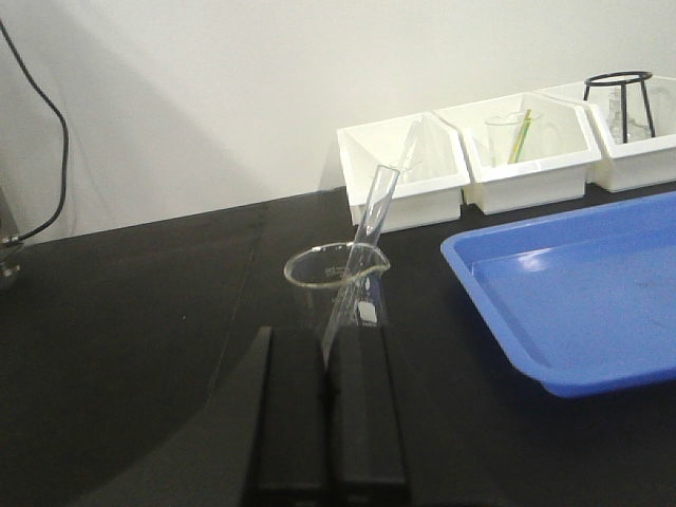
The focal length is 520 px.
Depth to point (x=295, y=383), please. 9.3 cm or so.
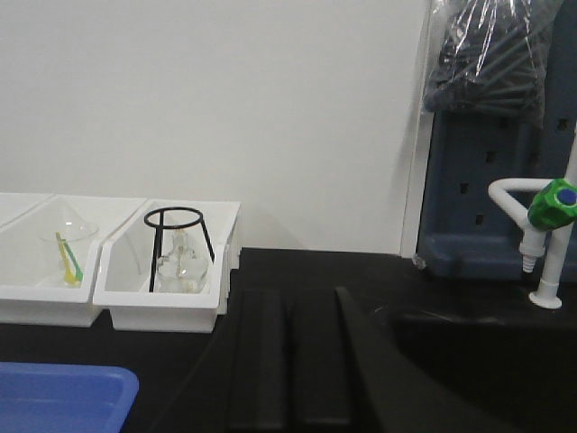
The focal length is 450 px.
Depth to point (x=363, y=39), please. 71.0 cm or so.
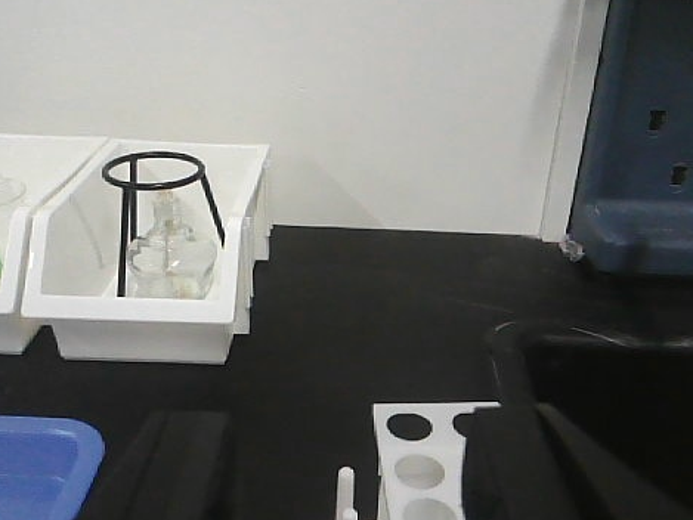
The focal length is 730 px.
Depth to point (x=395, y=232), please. 79.8 cm or so.
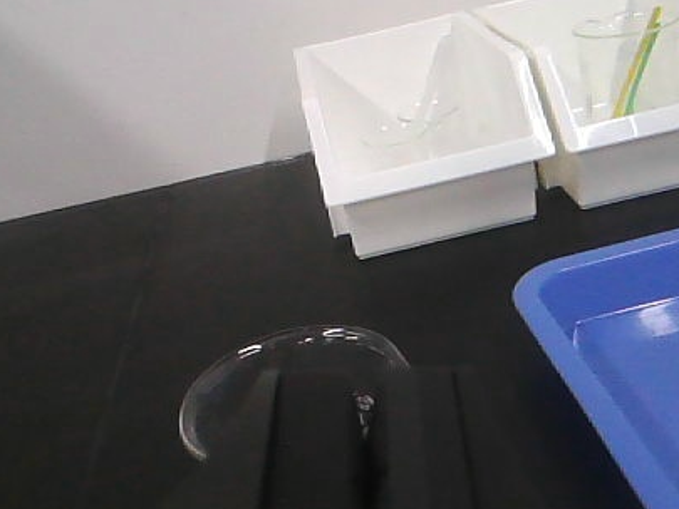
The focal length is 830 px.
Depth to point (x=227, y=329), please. 52.1 cm or so.
